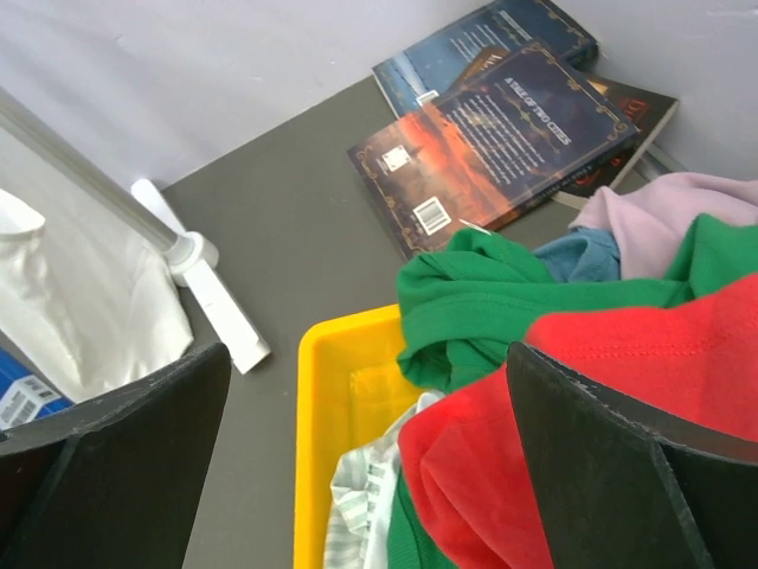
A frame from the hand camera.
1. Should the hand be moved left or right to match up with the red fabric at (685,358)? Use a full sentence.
Relative to the gripper, the red fabric at (685,358) is on the right.
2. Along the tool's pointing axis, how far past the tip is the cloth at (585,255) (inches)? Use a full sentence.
The forward distance from the fingertips along the tool axis to the cloth at (585,255) is 3.6 inches.
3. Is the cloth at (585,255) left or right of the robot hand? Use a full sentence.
The lateral correction needed for the cloth at (585,255) is to the right.
